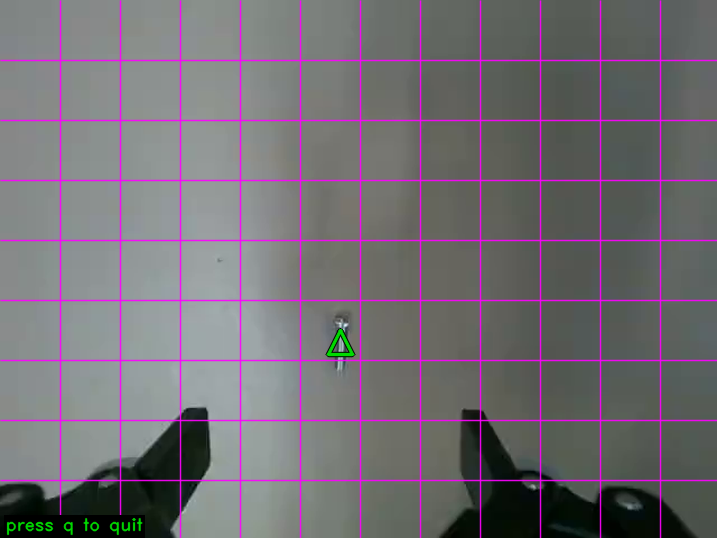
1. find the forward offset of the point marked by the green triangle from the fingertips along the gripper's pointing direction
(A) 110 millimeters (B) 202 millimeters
A
